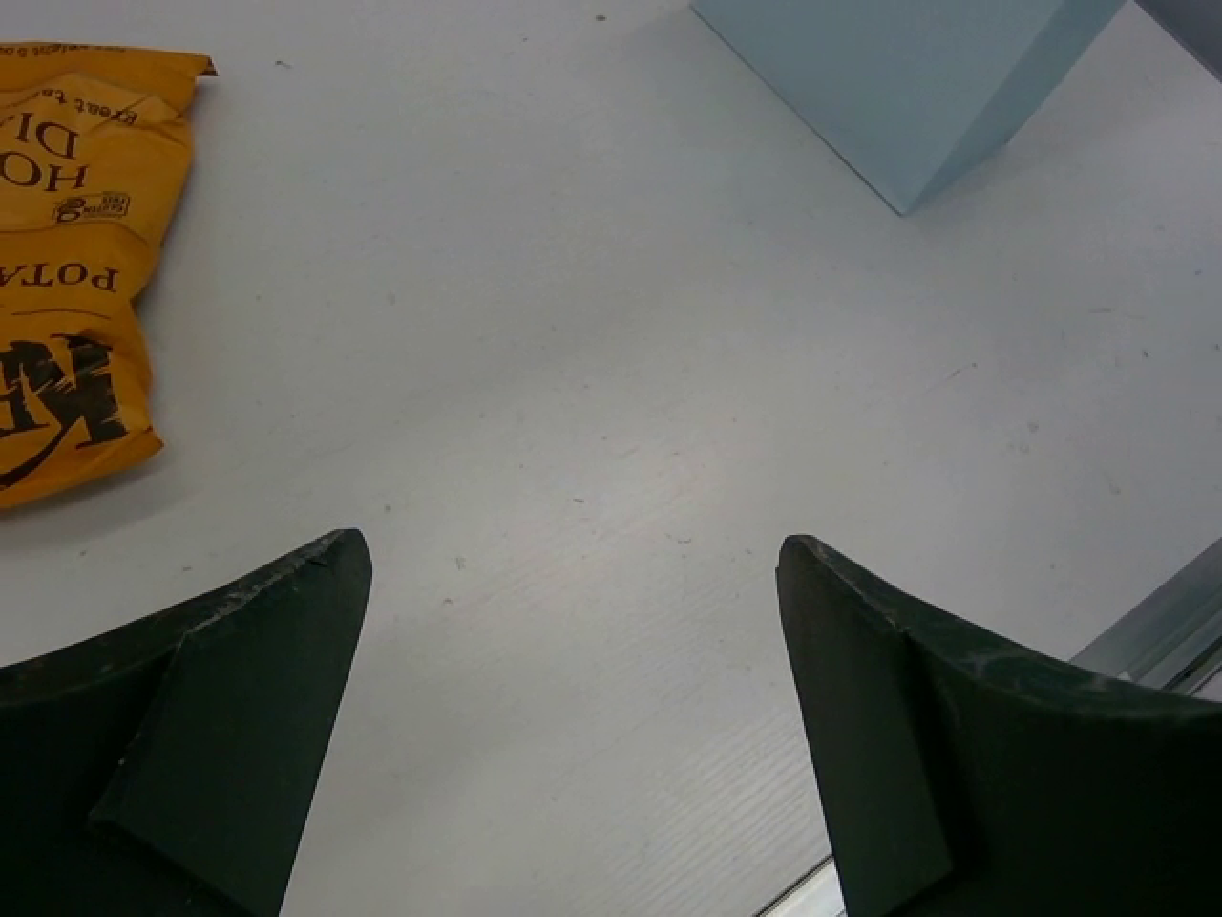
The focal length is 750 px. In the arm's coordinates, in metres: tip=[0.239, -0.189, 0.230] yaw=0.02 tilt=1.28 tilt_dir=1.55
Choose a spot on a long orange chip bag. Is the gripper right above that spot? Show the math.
Long orange chip bag: at (96, 132)
Going straight down, the gripper lands at: (522, 679)
Error right in the image: about -0.232 m
Error up in the image: about 0.260 m
Image right, in the arm's axes = (cos(yaw), sin(yaw)) = (cos(0.02), sin(0.02)) = (1.000, 0.020)
Image up, in the arm's axes = (-sin(yaw), cos(yaw)) = (-0.020, 1.000)
Move = error right * image right + error up * image up = -0.232 * (1.000, 0.020) + 0.260 * (-0.020, 1.000) = (-0.237, 0.255) m
New position = tip + move = (0.239, -0.189) + (-0.237, 0.255) = (0.002, 0.066) m
Length of the move = sqrt((-0.237)^2 + 0.255^2) = 0.348 m
Lined up (within 0.02 m)? 0.348 >= 0.02, so no
